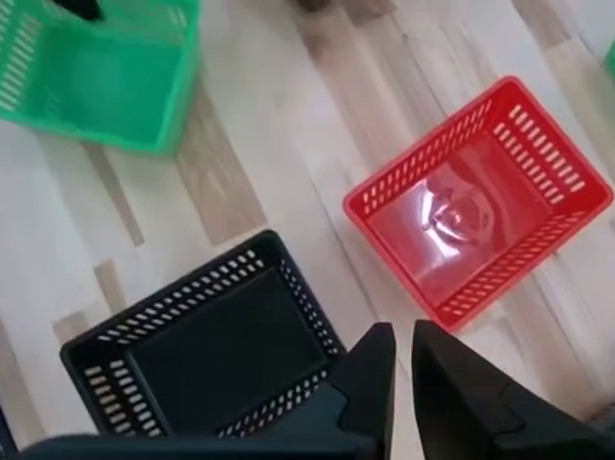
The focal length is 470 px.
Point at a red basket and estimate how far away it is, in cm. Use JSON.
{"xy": [490, 193], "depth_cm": 37.5}
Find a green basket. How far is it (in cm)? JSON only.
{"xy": [70, 77], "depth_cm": 37.2}
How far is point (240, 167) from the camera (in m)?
0.370
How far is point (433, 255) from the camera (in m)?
0.367
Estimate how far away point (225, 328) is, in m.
0.351
